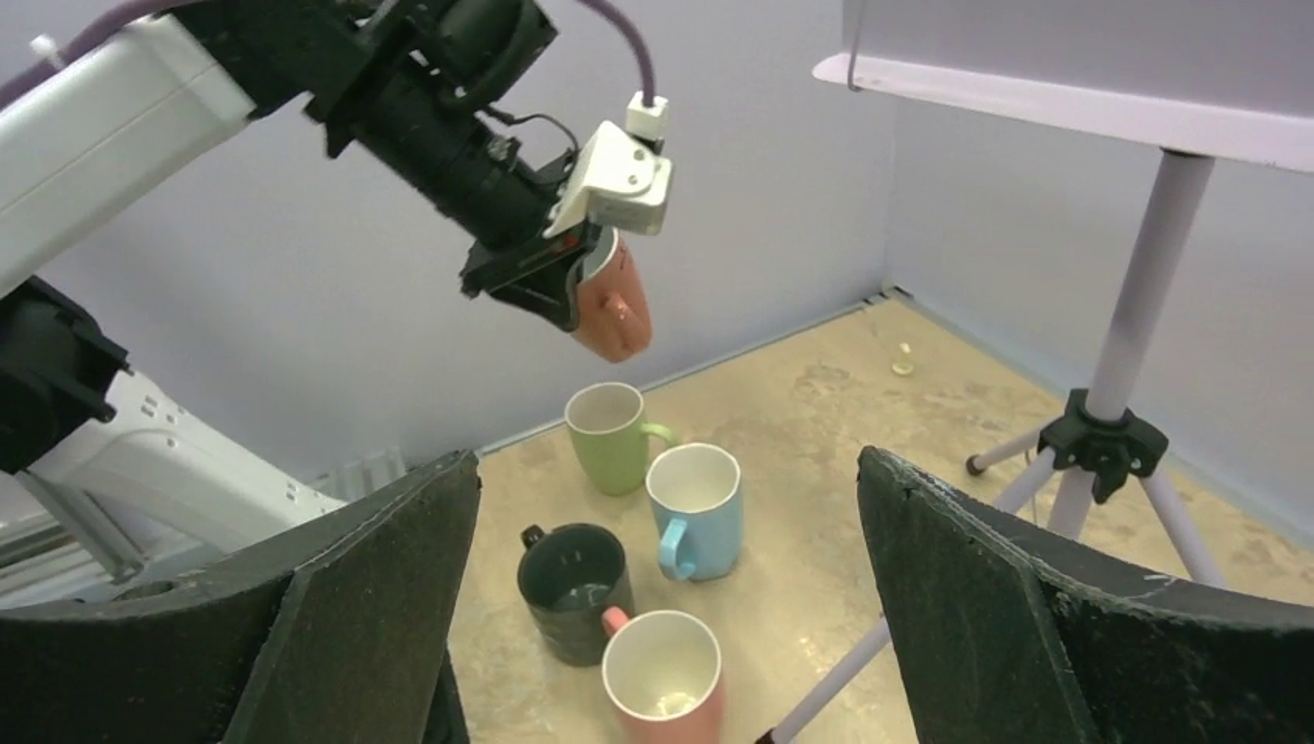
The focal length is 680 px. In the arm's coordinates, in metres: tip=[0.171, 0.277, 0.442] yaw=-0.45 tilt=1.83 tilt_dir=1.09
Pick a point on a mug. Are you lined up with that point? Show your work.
Mug: at (612, 303)
Where the gripper would land if it went straight down: below the image
Error right in the image: about -0.053 m
Error up in the image: about 0.338 m
Image right, in the arm's axes = (cos(yaw), sin(yaw)) = (cos(-0.45), sin(-0.45)) = (0.900, -0.435)
Image up, in the arm's axes = (-sin(yaw), cos(yaw)) = (0.435, 0.900)
Move = error right * image right + error up * image up = -0.053 * (0.900, -0.435) + 0.338 * (0.435, 0.900) = (0.099, 0.327) m
New position = tip + move = (0.171, 0.277) + (0.099, 0.327) = (0.270, 0.604) m
Distance to move = sqrt(0.099^2 + 0.327^2) = 0.342 m
Lined up (within 0.02 m)? 0.342 >= 0.02, so no
